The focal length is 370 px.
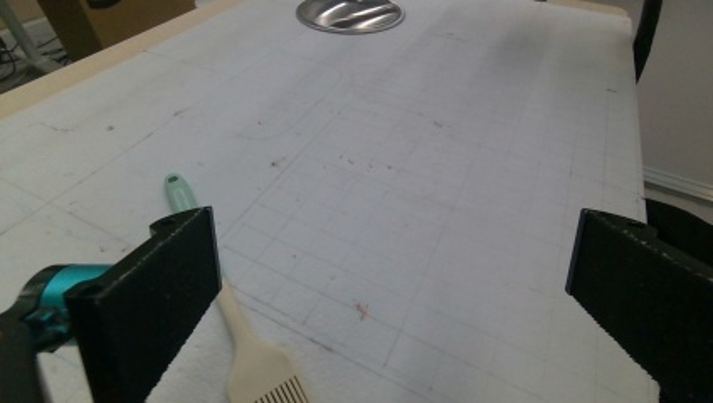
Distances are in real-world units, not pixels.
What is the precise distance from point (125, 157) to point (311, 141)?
0.147 meters

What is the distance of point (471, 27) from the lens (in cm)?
47.2

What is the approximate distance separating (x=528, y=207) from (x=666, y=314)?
204 millimetres

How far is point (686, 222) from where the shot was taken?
14.68 inches

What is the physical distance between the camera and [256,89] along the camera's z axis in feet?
1.173

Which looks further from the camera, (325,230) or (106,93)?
(106,93)

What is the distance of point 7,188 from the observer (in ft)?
0.852

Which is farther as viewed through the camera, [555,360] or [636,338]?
[555,360]

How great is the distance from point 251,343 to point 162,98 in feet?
0.883

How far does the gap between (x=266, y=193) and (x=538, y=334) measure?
0.625ft

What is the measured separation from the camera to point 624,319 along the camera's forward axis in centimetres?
7.2

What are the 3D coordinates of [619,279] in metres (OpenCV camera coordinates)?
(0.053, 0.016, 0.074)

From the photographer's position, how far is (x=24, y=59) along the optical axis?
162.1cm

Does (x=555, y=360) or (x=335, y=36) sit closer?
(x=555, y=360)

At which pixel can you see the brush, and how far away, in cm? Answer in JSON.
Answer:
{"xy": [239, 338], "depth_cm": 18.6}

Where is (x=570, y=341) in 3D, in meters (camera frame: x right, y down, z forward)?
(0.112, 0.074, 0.190)

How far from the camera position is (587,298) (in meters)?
0.083

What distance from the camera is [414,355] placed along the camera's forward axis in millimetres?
185
